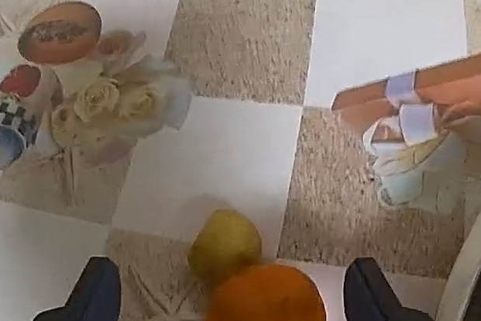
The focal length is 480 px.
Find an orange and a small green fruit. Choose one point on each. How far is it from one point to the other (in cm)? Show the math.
Orange: at (266, 320), depth ~ 12.8 cm
Small green fruit: at (225, 245), depth ~ 15.1 cm
Gap across the image ~ 2.1 cm
Depth gap = 15.1 - 12.8 = 2.3 cm
Total distance = sqrt(gap across the image**2 + depth gap**2) = sqrt(2.1**2 + 2.3**2) = 3.1 cm
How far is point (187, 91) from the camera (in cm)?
20.3
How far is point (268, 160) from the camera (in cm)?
18.1
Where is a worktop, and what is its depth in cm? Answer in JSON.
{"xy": [231, 47], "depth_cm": 20.7}
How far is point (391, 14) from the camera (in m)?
0.19
